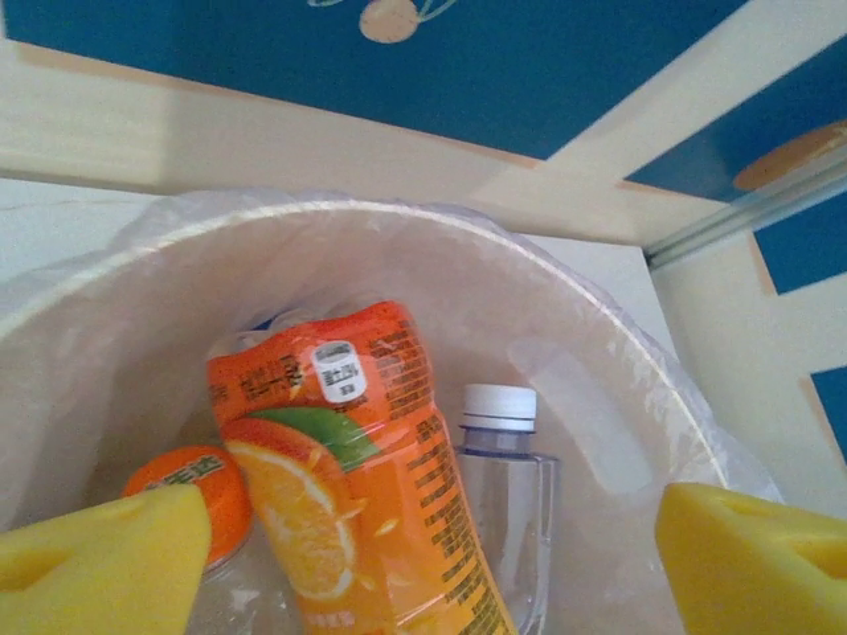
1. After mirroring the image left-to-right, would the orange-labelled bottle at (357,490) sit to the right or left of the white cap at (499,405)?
Right.
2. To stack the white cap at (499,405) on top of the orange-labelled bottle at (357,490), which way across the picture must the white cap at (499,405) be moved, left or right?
Left.
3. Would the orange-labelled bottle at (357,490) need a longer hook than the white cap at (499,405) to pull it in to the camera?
No.
